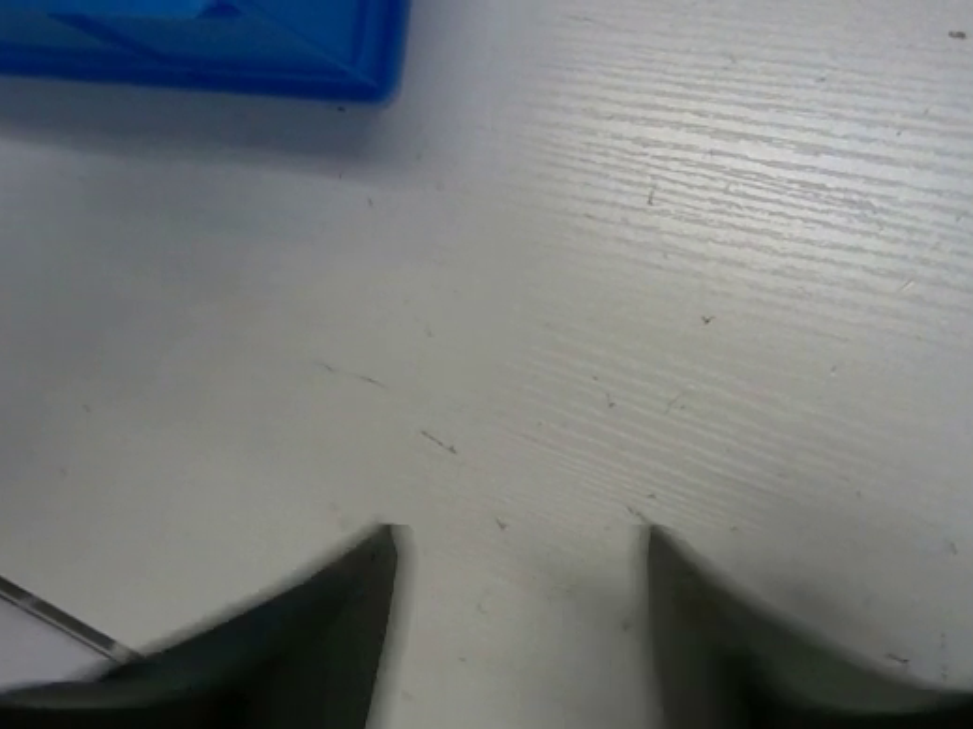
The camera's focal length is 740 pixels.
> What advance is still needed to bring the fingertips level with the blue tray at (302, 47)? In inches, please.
~5.9 inches.
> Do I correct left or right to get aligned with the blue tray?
Left.
